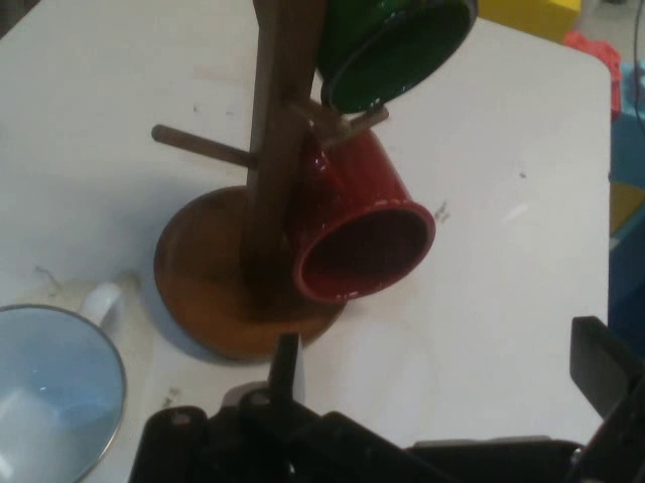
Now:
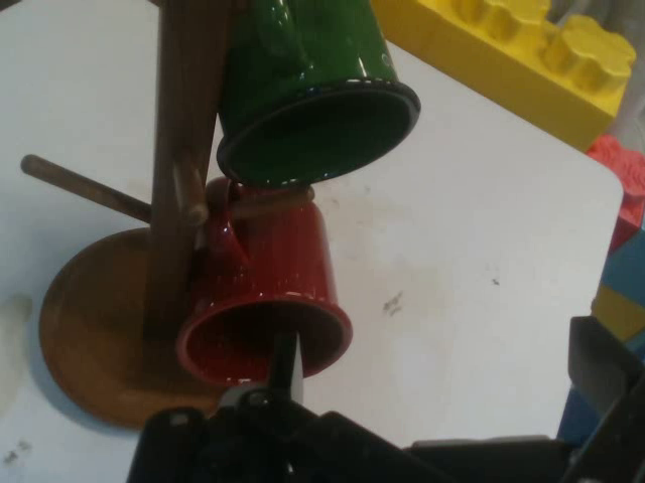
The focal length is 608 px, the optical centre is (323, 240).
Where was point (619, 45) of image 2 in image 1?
out of view
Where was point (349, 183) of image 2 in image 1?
hidden
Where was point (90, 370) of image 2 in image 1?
[211, 317]
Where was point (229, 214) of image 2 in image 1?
[322, 146]
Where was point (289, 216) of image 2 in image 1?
[356, 144]
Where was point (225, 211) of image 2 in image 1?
[318, 144]
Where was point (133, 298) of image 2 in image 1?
[227, 251]
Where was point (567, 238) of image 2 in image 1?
[575, 125]
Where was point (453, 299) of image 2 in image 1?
[491, 197]
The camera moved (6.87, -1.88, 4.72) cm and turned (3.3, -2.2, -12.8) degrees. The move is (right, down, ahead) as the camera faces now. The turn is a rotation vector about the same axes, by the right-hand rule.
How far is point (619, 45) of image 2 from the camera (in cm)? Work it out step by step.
In image 1: out of view, so can't triangulate
Depth by eye ~ 95.0 cm
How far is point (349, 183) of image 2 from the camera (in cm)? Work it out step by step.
In image 1: hidden, so can't triangulate
Depth by eye ~ 55.0 cm
